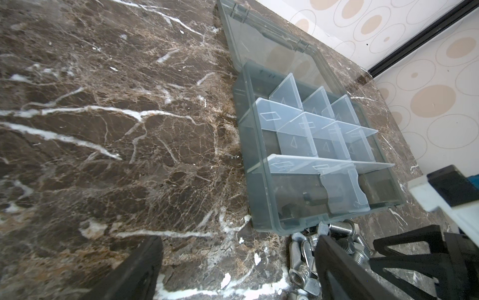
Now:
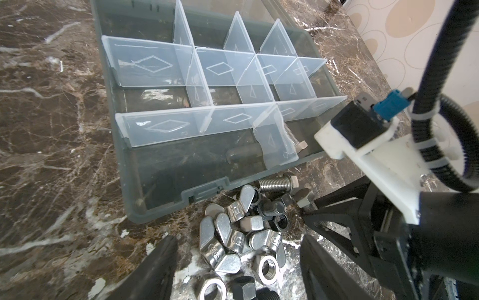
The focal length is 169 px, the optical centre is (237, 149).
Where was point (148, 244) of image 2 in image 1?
[255, 254]
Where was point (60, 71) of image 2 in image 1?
[205, 107]
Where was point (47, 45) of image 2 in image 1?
[198, 87]
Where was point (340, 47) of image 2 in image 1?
[374, 116]
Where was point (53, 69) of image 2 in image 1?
[201, 105]
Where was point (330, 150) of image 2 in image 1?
moved
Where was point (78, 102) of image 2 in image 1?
[214, 131]
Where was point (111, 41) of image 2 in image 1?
[260, 101]
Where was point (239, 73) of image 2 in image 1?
[316, 129]
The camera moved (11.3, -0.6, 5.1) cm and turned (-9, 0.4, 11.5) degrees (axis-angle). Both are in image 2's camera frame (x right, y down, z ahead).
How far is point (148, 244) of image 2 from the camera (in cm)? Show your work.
Same point in image 1: (255, 254)
Lens distortion: small, but non-square pixels can throw off triangulation
Depth ~ 14.5 cm
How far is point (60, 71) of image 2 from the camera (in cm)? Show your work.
Same point in image 1: (205, 107)
Lens distortion: small
Corrected for the turn = (205, 107) rotated by (9, -0.4, -11.5) degrees = (191, 85)
Shift in x = 191 - 60 = 131 px
Pixels from centre = 191 - 237 = -46 px
Depth = (focal length * move right - pixels from centre * move ahead) / shift = (169 * 11.3 - (-46) * 5.1) / 131 = (1909.7 - (-234.6)) / 131 = 2144.3 / 131 = 16.4 cm
